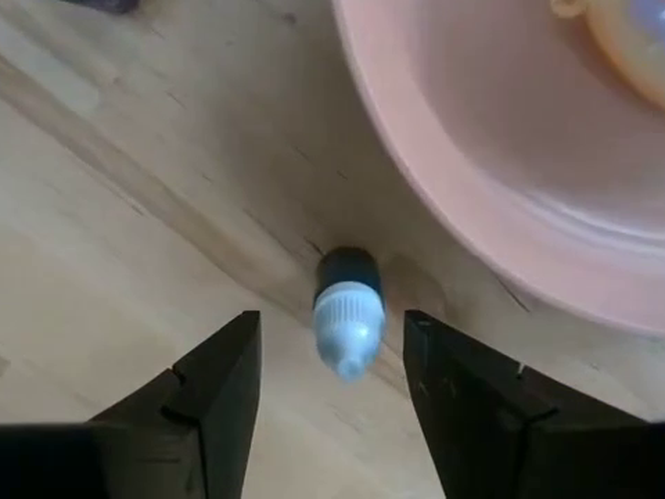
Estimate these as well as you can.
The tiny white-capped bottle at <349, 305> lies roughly 1 cm from the fingertips.
